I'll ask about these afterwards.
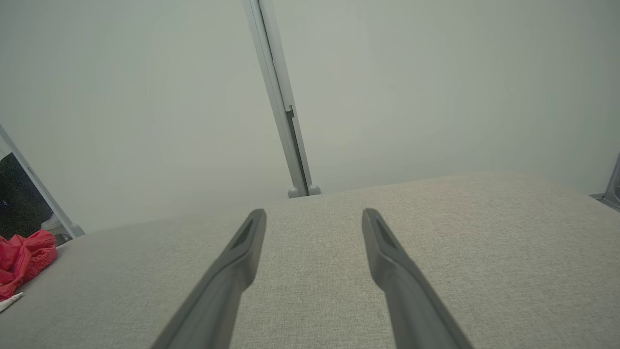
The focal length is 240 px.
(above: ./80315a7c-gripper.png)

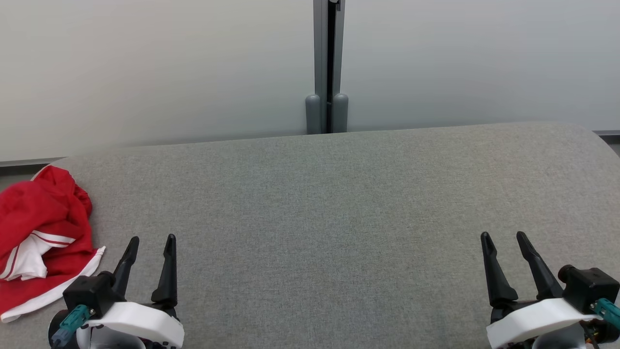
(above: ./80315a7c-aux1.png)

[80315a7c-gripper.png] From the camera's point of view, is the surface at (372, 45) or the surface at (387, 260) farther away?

The surface at (372, 45).

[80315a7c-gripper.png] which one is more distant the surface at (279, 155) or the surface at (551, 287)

The surface at (279, 155).

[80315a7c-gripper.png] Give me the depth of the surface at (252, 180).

32.2 in.

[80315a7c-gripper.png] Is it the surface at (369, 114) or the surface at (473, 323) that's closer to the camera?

The surface at (473, 323).

